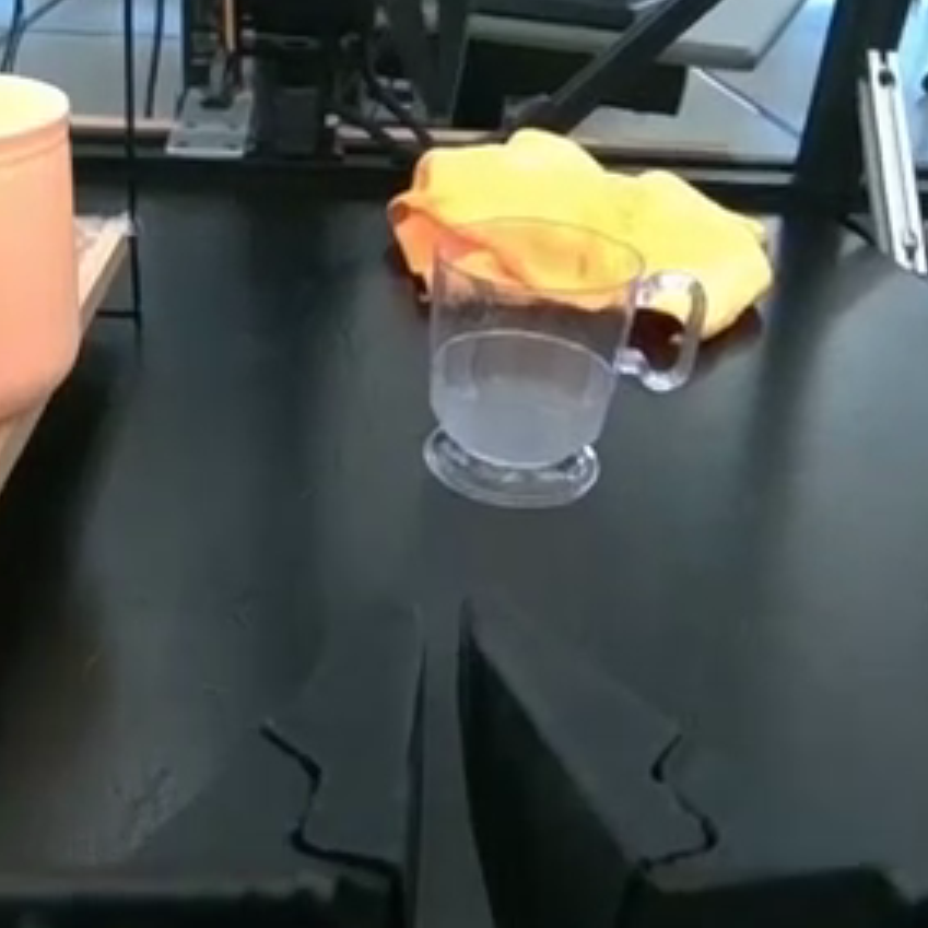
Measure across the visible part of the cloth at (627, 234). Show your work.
Real span ~ 19.9 cm
Edges: (400, 195), (765, 258)
Apparent span = sqrt((765 - 400)**2 + (258 - 195)**2) = 370 px
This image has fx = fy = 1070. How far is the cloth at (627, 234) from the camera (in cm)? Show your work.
Distance = focal length * real span / apparent span = 1070 * 19.9 / 370 = 57.5 cm
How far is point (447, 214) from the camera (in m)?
0.57
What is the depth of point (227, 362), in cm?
47.9
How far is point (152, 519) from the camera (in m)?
0.36
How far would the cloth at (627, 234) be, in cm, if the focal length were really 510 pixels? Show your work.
Distance = focal length * real span / apparent span = 510 * 19.9 / 370 = 27.4 cm
